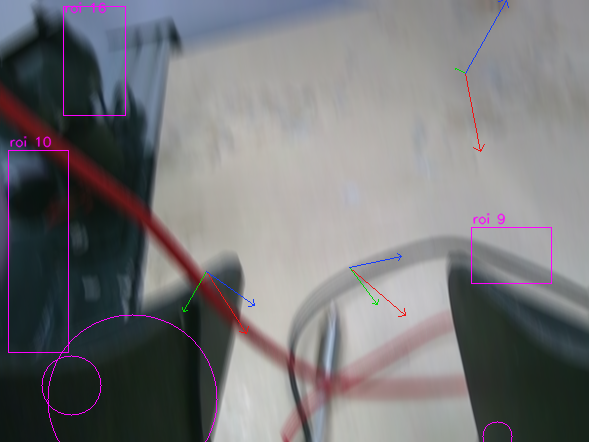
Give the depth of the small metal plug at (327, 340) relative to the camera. Roughly 27.6 centimetres
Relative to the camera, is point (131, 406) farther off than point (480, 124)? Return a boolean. False
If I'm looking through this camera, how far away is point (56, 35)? Roughly 33.2 centimetres
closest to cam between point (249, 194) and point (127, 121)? Point (249, 194)
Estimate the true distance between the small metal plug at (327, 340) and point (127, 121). Roughly 34.7 centimetres
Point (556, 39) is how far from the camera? Roughly 43.4 centimetres
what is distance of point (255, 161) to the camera Roughly 41.9 centimetres
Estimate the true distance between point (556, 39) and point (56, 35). Roughly 47.7 centimetres
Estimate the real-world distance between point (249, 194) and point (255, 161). Roughly 4.3 centimetres
